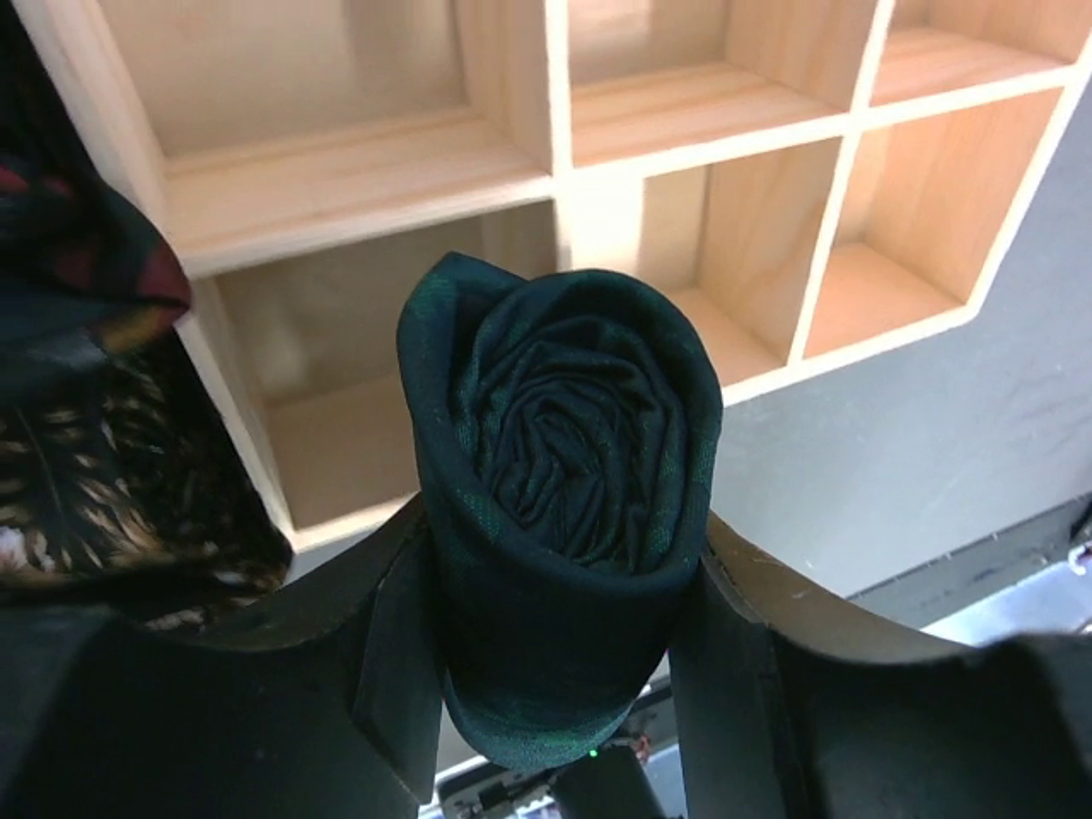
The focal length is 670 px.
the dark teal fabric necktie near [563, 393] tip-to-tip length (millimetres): 89
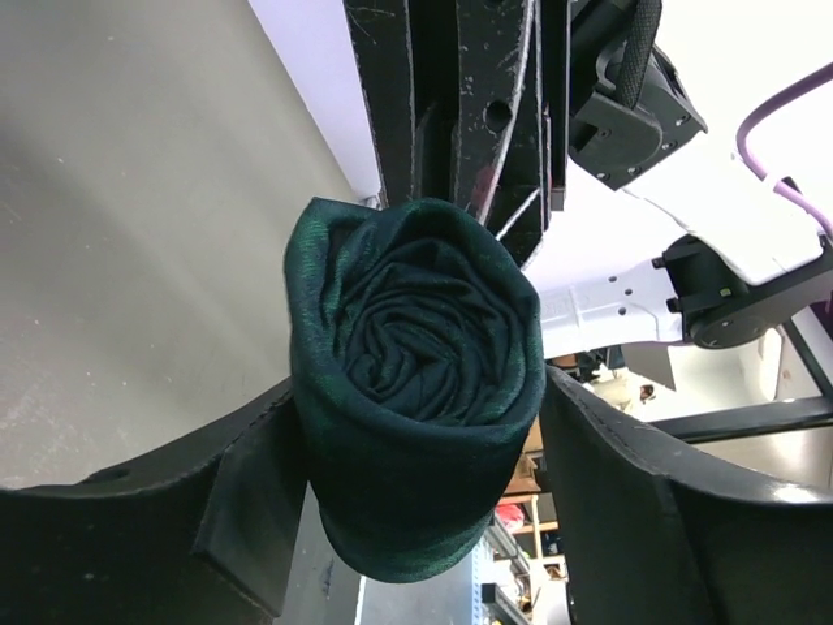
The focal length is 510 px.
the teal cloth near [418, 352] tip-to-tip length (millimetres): 91
